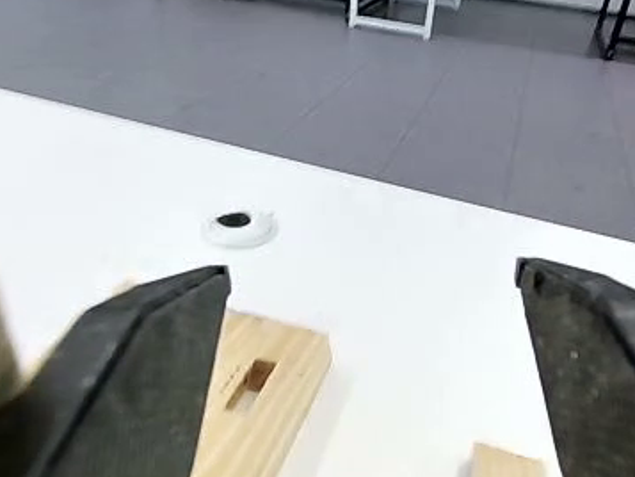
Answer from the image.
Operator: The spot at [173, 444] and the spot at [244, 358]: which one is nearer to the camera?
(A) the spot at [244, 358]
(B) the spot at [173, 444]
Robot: (B) the spot at [173, 444]
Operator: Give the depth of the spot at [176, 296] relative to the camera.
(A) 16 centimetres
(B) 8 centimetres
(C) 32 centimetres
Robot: (B) 8 centimetres
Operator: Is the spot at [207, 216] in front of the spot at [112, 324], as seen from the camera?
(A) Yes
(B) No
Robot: (B) No
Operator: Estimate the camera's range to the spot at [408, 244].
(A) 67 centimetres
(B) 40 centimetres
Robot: (B) 40 centimetres
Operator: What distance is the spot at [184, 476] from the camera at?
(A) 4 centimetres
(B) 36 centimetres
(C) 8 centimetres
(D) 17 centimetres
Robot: (C) 8 centimetres
